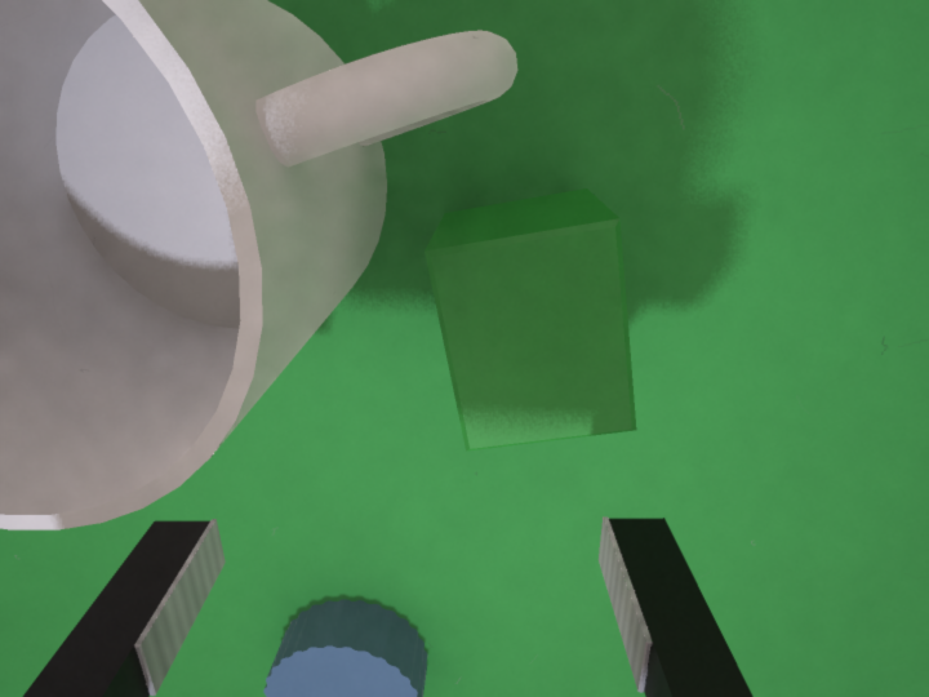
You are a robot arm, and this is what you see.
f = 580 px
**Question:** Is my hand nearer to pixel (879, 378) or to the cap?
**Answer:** the cap

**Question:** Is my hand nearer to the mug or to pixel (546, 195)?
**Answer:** pixel (546, 195)

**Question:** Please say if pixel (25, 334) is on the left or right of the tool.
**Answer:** left

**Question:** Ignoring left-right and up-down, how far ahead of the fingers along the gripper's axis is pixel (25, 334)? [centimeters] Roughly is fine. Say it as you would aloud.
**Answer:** four centimetres

